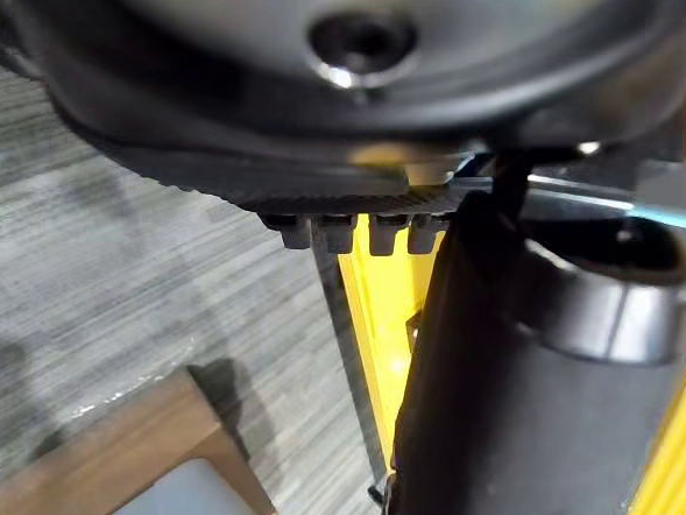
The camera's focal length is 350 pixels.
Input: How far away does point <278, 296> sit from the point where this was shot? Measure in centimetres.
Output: Estimated at 89.4 centimetres.
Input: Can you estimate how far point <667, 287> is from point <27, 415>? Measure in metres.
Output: Around 0.859 metres.
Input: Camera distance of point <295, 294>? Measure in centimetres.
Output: Around 92.7 centimetres.
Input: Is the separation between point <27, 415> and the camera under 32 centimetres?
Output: nope
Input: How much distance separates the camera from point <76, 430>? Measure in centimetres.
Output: It's roughly 65.6 centimetres from the lens.
